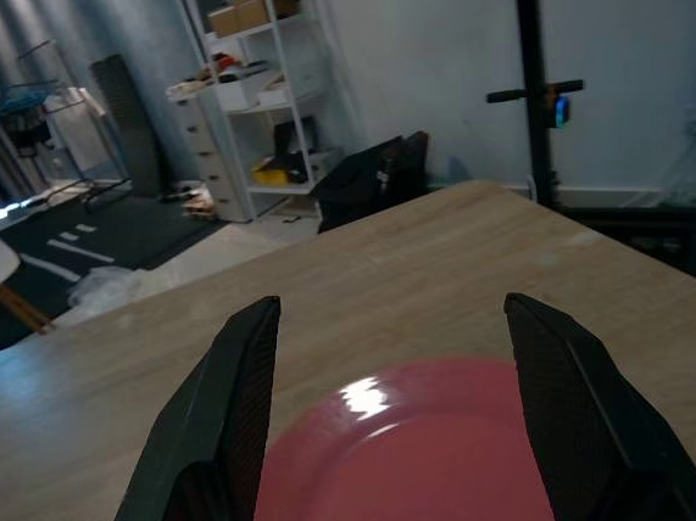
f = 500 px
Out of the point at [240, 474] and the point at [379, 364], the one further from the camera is the point at [379, 364].
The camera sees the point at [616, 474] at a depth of 7 centimeters.
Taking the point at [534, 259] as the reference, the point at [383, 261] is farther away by 7 centimeters.
